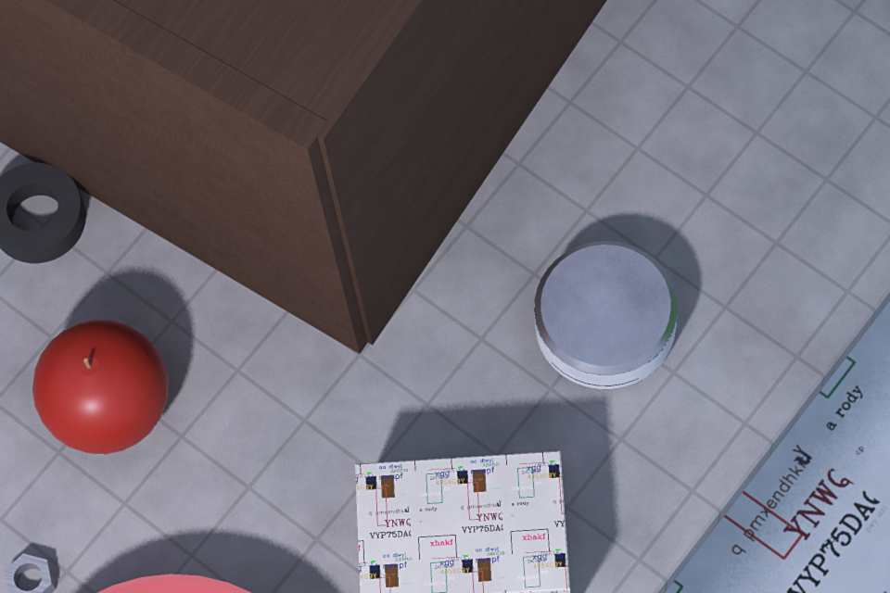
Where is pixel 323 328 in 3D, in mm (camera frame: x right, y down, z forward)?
(-74, 19, 1521)

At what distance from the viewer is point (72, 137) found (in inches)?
58.16

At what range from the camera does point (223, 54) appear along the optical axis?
1264mm

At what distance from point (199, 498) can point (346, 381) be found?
0.11 metres

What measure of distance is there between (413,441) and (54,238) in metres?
0.26

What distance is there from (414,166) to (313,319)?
5.92 inches

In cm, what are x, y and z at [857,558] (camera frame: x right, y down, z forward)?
(38.1, 24.2, 232.4)

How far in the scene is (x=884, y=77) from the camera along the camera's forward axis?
61.83 inches

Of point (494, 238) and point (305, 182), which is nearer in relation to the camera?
point (305, 182)

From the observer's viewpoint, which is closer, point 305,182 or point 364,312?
point 305,182

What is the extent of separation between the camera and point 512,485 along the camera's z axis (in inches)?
56.10

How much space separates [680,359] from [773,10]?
24.2 cm

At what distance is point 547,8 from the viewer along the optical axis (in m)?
1.49

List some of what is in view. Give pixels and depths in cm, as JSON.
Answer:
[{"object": "can", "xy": [605, 315], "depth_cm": 148.7}]

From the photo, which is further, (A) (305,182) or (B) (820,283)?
(B) (820,283)

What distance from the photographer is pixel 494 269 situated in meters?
1.54

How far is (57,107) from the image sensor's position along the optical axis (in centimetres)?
144.0

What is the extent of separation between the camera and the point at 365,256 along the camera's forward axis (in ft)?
4.64
